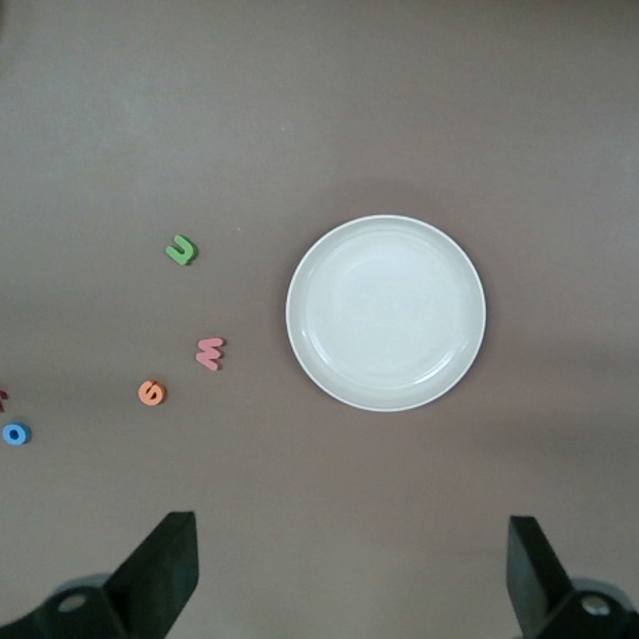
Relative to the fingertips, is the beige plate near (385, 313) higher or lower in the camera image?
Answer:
higher
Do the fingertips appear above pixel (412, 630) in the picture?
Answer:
yes
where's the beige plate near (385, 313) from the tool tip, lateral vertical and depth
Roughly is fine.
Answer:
right 1 cm / up 3 cm / forward 39 cm
